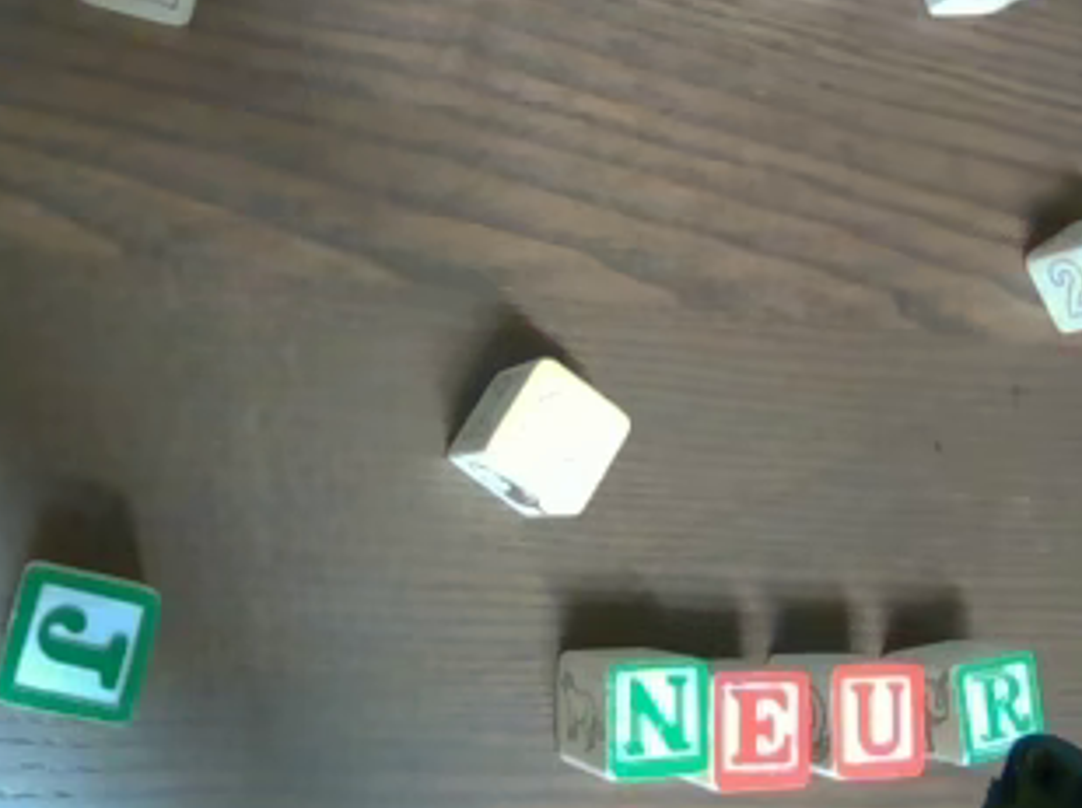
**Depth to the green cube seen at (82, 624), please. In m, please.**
About 0.248 m.

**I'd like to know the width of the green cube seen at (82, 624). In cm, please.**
About 2.9 cm.

